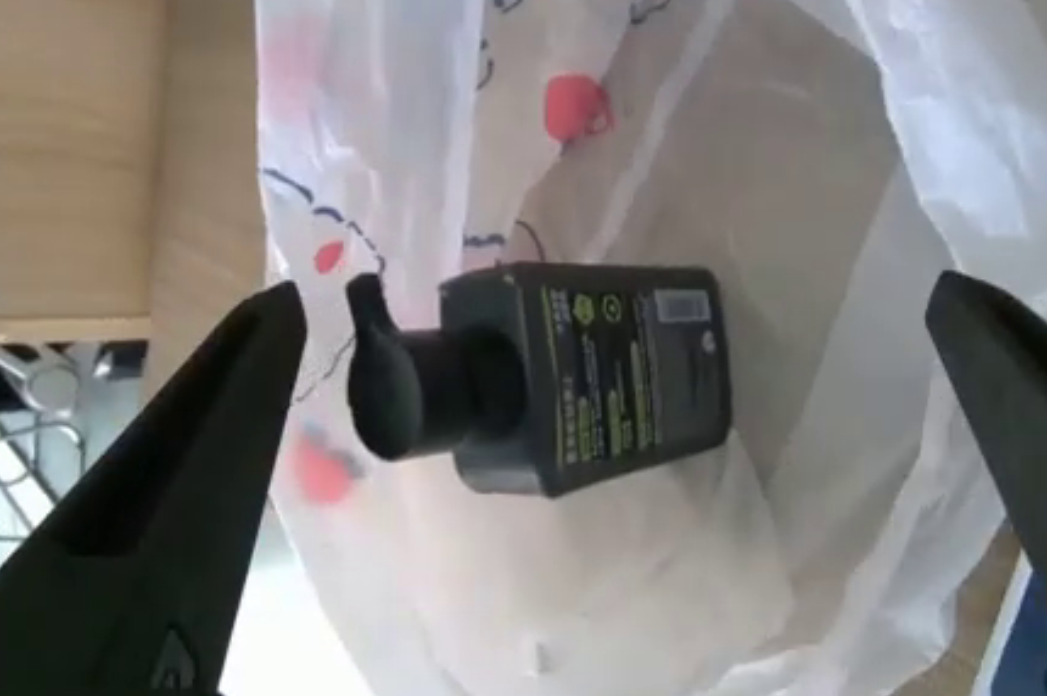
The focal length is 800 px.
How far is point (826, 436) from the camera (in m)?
0.245
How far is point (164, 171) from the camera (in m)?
0.579
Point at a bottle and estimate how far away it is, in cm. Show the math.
Position in the image: (566, 380)
Opposite edges: (540, 264), (540, 492)
Span in pixels = 492 - 264 = 228 px
Physical span ~ 6.0 cm
Depth = focal length * physical span / span in pixels = 800 * 6.0 / 228 = 21.1 cm
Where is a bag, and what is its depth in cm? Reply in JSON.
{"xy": [756, 93], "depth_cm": 26.2}
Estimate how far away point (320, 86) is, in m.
0.214
